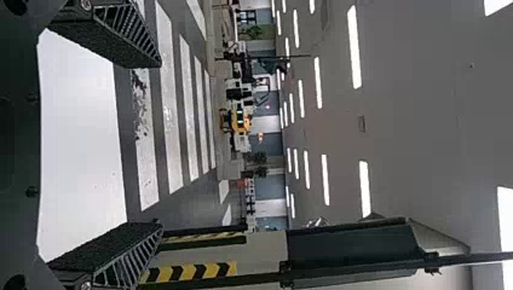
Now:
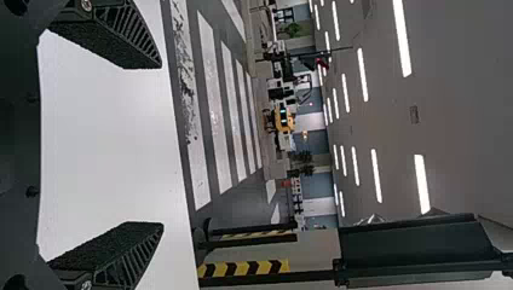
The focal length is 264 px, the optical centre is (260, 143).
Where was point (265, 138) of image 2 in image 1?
[220, 138]
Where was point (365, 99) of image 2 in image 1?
[319, 106]
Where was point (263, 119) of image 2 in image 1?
[219, 118]
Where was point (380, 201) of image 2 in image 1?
[327, 204]
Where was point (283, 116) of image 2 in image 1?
[240, 117]
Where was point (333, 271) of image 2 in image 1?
[279, 273]
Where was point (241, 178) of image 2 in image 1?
[193, 177]
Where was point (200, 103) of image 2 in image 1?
[153, 98]
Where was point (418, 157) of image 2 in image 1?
[362, 164]
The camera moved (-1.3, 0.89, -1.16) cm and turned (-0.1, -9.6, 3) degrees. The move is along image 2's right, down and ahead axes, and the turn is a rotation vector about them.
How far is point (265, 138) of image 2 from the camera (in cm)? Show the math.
Match in image 1: (220, 138)
Lens distortion: small
Without the rotation = (220, 138) rotated by (0.1, 9.6, -3) degrees = (264, 139)
Disparity in x = 264 − 265 = -1 px, too small to triangulate
Depth by eye ≈ 711.3 cm
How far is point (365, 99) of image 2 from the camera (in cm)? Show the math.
Match in image 1: (319, 106)
Lens distortion: small
Without the rotation = (319, 106) rotated by (0.1, 9.6, -3) degrees = (366, 99)
Disparity in x = 366 − 365 = 1 px, too small to triangulate
Depth by eye ≈ 618.4 cm
